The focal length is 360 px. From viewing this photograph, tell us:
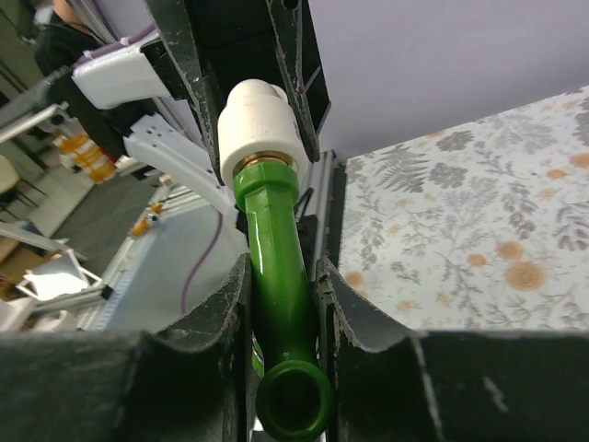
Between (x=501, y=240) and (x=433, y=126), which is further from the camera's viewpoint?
(x=433, y=126)

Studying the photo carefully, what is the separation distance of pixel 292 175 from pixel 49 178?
17.092 ft

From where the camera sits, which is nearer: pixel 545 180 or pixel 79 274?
pixel 545 180

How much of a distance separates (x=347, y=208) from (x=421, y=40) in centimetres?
31.9

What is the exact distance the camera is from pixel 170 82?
0.350 meters

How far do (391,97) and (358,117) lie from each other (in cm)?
7.6

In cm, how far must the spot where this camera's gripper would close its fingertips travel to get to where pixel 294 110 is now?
7.4

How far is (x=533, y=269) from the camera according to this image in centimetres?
40.6

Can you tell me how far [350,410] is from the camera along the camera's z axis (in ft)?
0.227

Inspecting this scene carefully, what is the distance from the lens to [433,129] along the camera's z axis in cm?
73.4

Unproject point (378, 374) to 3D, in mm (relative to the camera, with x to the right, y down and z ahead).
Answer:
(12, 21, 49)

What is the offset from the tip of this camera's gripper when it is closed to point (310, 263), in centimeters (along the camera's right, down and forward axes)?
(3.0, 4.8, 42.3)

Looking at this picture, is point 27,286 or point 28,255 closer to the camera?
point 27,286

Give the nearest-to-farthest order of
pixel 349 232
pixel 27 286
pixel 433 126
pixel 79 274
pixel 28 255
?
pixel 349 232 → pixel 433 126 → pixel 79 274 → pixel 27 286 → pixel 28 255

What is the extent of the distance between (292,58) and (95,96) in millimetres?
382

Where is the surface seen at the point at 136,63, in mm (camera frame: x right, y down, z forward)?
(-157, -160, 360)

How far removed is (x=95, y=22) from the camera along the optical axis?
2.136ft

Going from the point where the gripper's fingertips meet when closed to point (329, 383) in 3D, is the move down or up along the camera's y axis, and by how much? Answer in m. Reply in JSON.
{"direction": "down", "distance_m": 0.026}

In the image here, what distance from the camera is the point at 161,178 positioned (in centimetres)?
108.9

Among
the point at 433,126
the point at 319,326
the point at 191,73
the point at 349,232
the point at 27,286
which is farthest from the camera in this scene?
the point at 27,286

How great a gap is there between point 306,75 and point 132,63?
0.247 meters

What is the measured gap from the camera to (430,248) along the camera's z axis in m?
0.493

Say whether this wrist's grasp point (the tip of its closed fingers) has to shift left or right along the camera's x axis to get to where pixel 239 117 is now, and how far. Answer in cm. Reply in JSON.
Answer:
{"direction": "left", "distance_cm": 2.0}

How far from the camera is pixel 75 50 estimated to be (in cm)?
52.3

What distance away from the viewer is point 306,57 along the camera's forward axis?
0.678ft

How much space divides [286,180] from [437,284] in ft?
1.217

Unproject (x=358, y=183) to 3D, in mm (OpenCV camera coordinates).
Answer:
(122, -72, 672)
